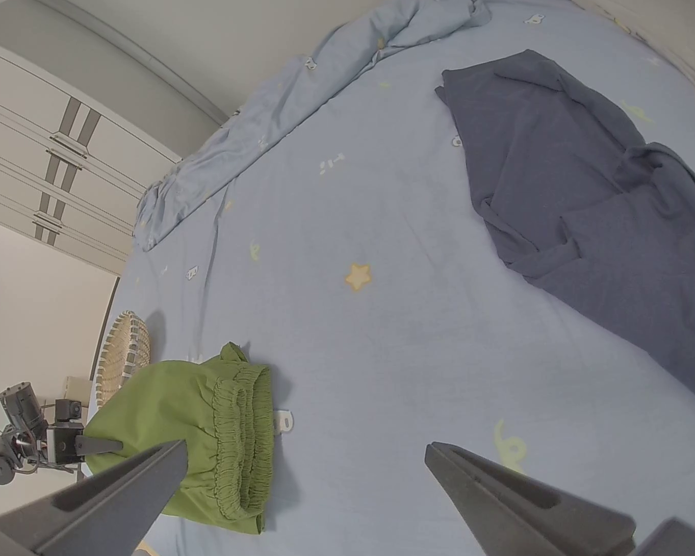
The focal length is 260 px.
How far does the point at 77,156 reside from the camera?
3.037ft

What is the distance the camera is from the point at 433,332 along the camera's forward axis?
24.4cm

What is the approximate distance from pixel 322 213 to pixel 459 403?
0.312 m

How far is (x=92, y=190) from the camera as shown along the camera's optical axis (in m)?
1.131

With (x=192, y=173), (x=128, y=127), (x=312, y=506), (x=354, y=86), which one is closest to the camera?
(x=312, y=506)

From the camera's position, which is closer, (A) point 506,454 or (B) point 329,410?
(A) point 506,454

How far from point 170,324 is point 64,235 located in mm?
1992

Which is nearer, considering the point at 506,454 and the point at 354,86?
the point at 506,454

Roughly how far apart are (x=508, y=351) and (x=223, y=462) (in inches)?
11.55

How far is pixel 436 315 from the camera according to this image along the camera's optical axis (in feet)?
0.823

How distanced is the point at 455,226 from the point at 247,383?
0.291 meters

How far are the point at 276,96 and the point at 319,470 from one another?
2.680 ft

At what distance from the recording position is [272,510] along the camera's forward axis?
22.1 cm

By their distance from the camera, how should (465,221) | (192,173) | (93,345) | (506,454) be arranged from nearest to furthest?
(506,454)
(465,221)
(192,173)
(93,345)

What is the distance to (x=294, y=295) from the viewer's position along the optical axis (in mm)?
355

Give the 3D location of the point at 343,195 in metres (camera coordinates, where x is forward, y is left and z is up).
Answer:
(0.396, 0.004, 0.123)

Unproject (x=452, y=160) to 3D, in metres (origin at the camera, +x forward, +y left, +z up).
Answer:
(0.324, -0.134, 0.149)

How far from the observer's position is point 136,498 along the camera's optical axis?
0.041 m

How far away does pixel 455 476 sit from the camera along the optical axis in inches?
2.68

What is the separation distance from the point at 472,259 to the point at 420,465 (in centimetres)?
19.6

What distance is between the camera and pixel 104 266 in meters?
1.770

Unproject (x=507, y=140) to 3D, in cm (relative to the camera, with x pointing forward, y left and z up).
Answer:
(28.3, -19.1, 16.5)
